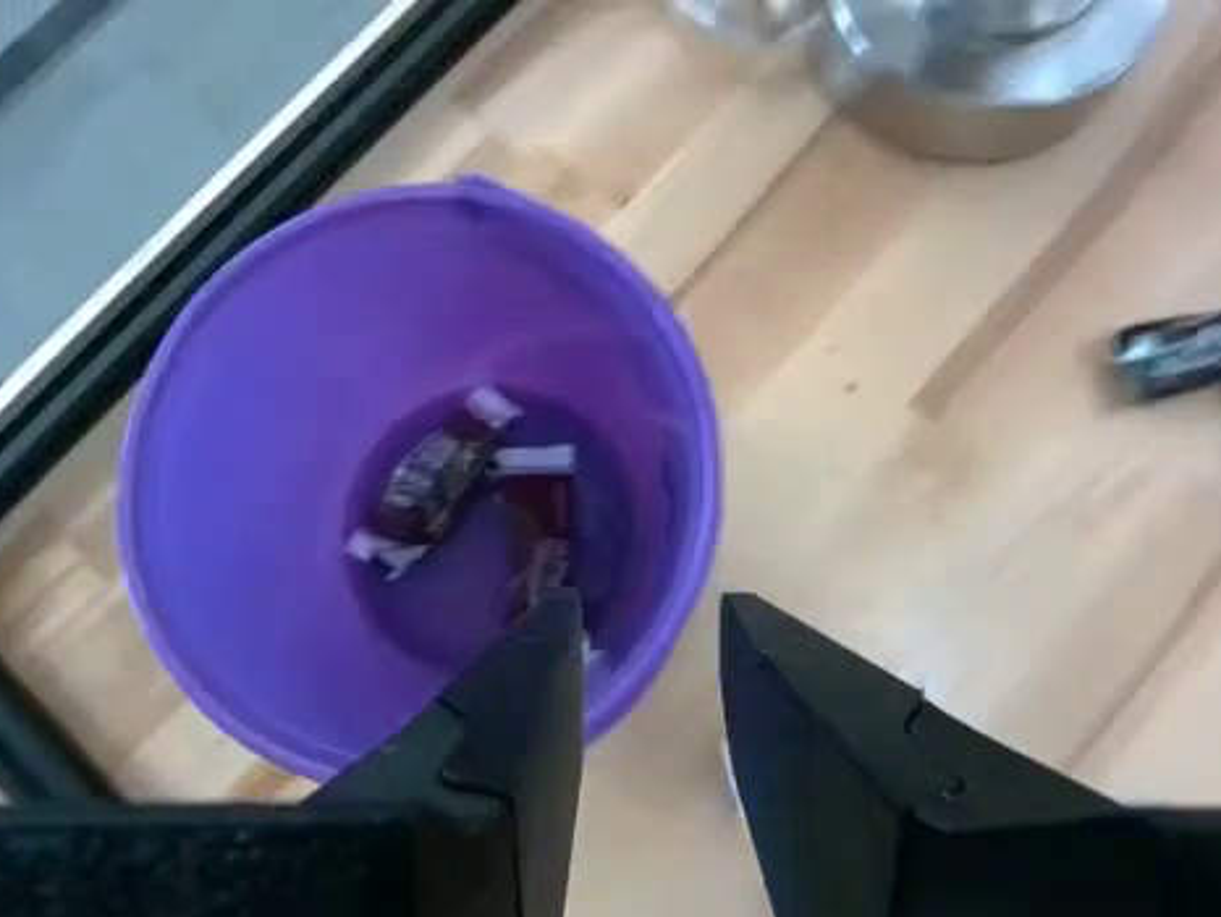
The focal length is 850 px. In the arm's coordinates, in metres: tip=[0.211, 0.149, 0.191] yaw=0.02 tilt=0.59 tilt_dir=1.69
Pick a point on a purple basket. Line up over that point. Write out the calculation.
Purple basket: pixel (268, 394)
Going straight down, the gripper lands at: (649, 653)
Offset right in the image ≈ -0.108 m
Offset up in the image ≈ 0.076 m
Image right, in the arm's axes = (cos(yaw), sin(yaw)) = (cos(0.02), sin(0.02)) = (1.000, 0.020)
Image up, in the arm's axes = (-sin(yaw), cos(yaw)) = (-0.020, 1.000)
Move = offset right × image right + offset up × image up = -0.108 × (1.000, 0.020) + 0.076 × (-0.020, 1.000) = (-0.110, 0.074) m
Goal = tip + move = (0.211, 0.149) + (-0.110, 0.074) = (0.101, 0.223) m
Distance to move = √((-0.110)² + 0.074²) = 0.133 m
Lined up to begin with (within 0.02 m)? 0.133 ≥ 0.02, so no
